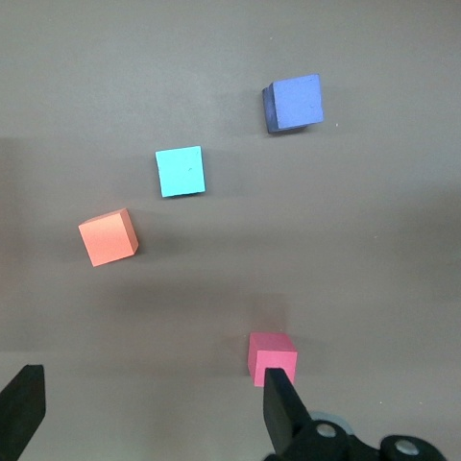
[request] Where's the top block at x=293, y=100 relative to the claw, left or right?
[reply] right
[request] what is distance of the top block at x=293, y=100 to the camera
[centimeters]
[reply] 46.5 cm
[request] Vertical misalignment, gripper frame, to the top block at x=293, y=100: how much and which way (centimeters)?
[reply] up 20.4 cm
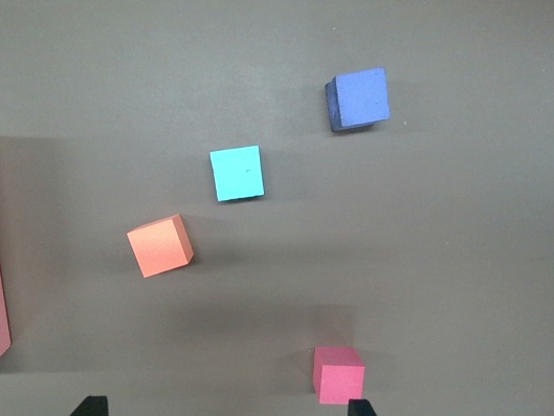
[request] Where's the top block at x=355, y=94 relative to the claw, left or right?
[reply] right
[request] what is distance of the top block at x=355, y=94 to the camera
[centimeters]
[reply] 47.1 cm
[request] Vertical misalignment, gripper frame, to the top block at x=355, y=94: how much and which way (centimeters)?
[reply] up 22.0 cm
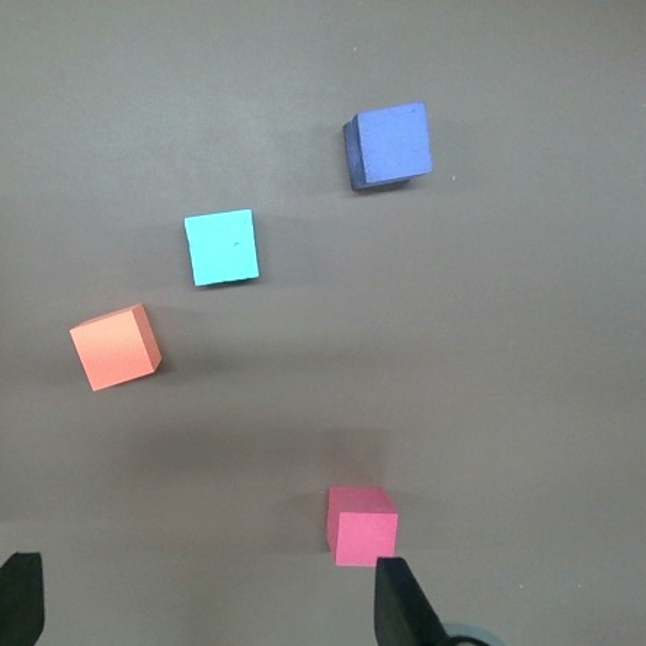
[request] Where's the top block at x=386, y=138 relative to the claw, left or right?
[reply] right
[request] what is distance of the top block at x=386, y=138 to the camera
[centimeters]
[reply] 47.5 cm
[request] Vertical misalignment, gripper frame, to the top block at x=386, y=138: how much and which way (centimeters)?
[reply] up 21.7 cm
